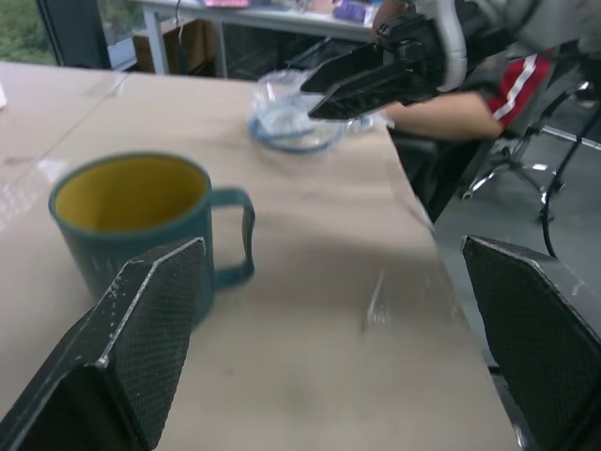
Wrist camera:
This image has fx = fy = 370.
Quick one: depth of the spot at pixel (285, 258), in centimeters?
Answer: Depth: 29.0 cm.
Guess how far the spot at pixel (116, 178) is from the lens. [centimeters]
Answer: I'd estimate 23.0 cm.
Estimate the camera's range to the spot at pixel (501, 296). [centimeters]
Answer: The spot at pixel (501, 296) sits about 8.2 cm away.
